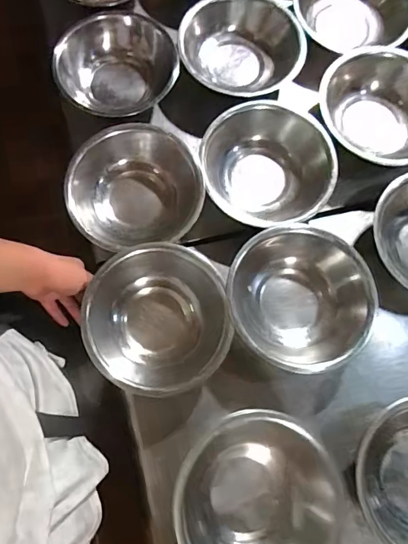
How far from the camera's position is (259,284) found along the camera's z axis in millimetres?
658

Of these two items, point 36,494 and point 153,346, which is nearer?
point 36,494

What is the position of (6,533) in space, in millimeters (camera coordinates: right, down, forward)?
(-152, 200, 327)

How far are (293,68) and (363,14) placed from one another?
21.0 centimetres

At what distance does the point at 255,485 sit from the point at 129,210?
43.7cm

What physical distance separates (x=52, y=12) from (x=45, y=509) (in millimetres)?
787

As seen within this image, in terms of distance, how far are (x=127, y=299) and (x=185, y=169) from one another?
203mm

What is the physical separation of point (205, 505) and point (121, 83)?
64.1 centimetres

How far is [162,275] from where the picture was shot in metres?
0.621

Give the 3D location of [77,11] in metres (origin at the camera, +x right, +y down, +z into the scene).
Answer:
(-0.227, -0.461, 0.759)

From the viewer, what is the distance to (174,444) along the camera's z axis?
1.963 ft

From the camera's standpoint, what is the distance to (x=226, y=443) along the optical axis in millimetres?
541

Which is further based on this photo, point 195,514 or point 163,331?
point 163,331

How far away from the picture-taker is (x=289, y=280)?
0.681 meters

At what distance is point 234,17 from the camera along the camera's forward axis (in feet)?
2.477

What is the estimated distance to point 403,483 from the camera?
62.7cm

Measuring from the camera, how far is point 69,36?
2.219 ft

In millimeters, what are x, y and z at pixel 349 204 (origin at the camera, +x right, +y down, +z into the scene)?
(222, -106, 735)

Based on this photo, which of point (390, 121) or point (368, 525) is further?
point (390, 121)

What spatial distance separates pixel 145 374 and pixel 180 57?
0.486m

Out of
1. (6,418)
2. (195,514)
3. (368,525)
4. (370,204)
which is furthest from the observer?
(370,204)

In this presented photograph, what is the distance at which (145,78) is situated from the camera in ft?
2.447

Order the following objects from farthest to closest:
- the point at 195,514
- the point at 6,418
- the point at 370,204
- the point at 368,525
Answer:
the point at 370,204 → the point at 368,525 → the point at 195,514 → the point at 6,418
